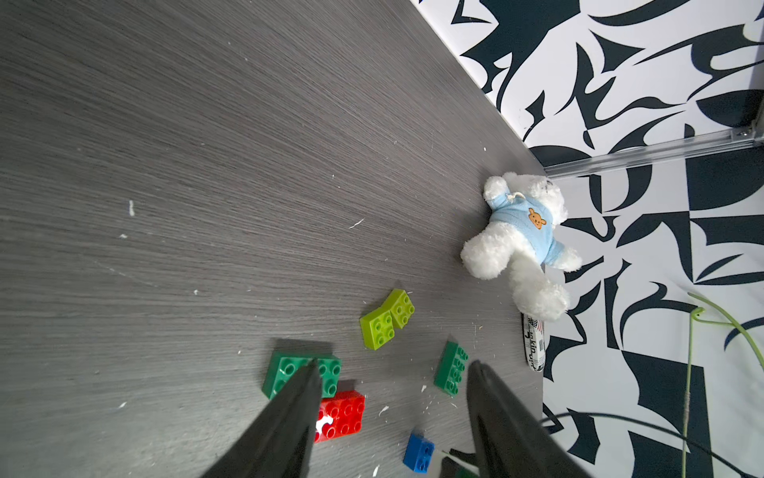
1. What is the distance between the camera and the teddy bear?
0.465 metres
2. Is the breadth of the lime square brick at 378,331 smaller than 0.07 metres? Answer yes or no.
yes
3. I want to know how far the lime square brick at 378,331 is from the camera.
0.295 metres
